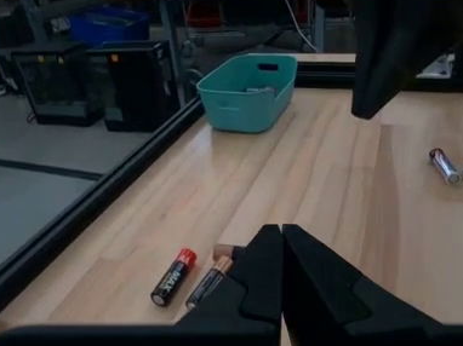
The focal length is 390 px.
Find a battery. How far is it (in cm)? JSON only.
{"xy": [170, 283], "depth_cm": 28.5}
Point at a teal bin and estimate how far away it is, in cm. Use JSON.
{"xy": [253, 110], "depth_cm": 48.2}
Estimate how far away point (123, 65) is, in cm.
237.7
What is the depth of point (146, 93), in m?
2.438
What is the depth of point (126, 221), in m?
0.374
